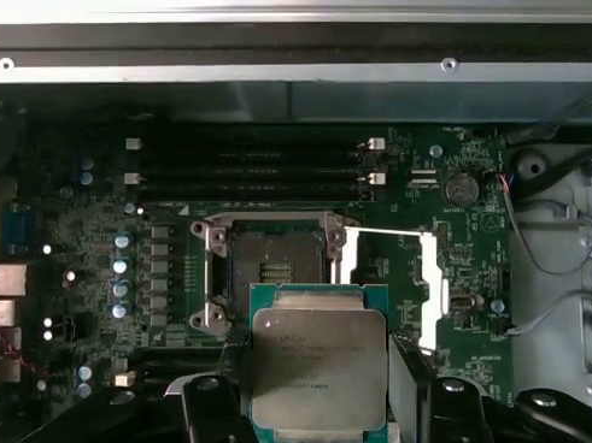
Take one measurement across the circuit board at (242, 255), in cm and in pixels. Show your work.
Real size ≈ 30.4 cm
Edge pixels: (1, 246), (508, 265)
Size in the image = √((508 - 1)² + (265 - 246)²) = 507 px
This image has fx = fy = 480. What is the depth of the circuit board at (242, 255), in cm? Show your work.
Depth = focal length · real size / size in the image = 480 · 30.4 / 507 = 28.8 cm
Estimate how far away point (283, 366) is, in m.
0.149
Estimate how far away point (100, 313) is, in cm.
28.6
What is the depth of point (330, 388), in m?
0.148
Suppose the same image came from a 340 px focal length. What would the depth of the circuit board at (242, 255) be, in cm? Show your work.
Depth = focal length · real size / size in the image = 340 · 30.4 / 507 = 20.4 cm
